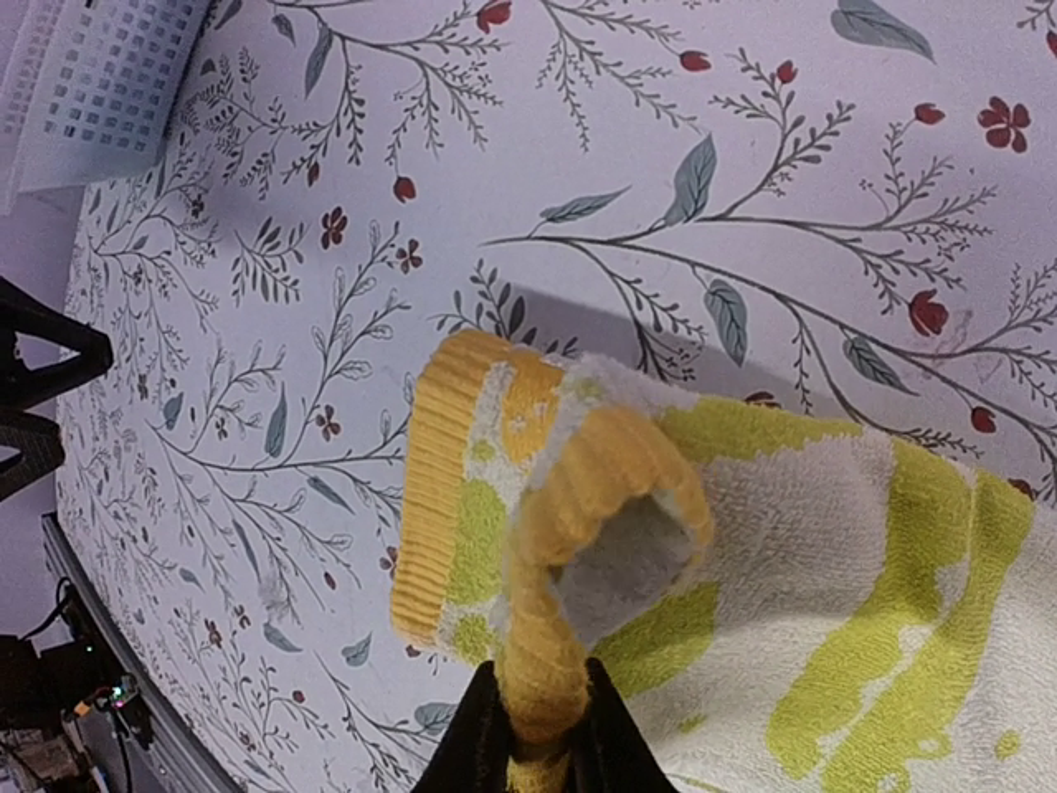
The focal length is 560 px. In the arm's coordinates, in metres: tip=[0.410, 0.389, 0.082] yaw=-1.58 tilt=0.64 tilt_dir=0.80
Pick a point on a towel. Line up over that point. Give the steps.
Towel: at (810, 598)
Where the gripper would land: (654, 567)
Error right in the picture ~ 0.046 m
Error up in the picture ~ 0.001 m
Picture right, in the arm's axes = (cos(yaw), sin(yaw)) = (cos(-1.58), sin(-1.58)) = (-0.009, -1.000)
Picture up, in the arm's axes = (-sin(yaw), cos(yaw)) = (1.000, -0.009)
Move = error right * picture right + error up * picture up = 0.046 * (-0.009, -1.000) + 0.001 * (1.000, -0.009) = (0.001, -0.046) m
Goal = tip + move = (0.410, 0.389) + (0.001, -0.046) = (0.411, 0.343) m
Length of the move = sqrt(0.001**2 + (-0.046)**2) = 0.046 m
Lined up before moving (within 0.02 m)? 0.046 >= 0.02, so no
